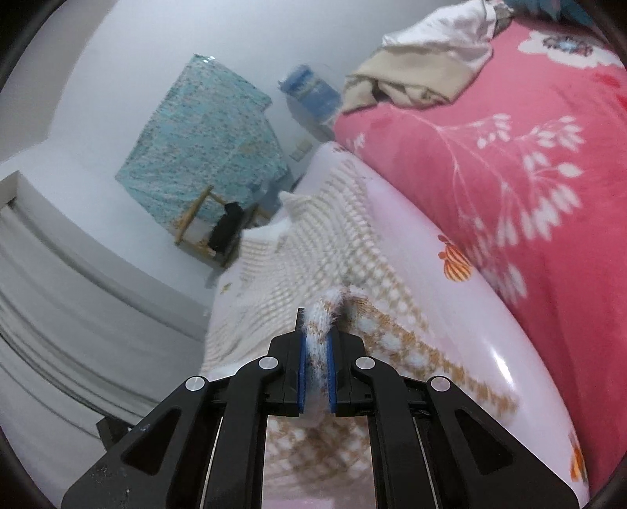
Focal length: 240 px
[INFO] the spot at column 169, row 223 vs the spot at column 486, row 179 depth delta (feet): 5.3
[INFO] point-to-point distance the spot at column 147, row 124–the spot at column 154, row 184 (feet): 1.7
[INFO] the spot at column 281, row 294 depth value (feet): 1.0
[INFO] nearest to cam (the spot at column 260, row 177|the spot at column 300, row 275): spot at column 300, row 275
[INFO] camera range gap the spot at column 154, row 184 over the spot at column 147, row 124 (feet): 0.9
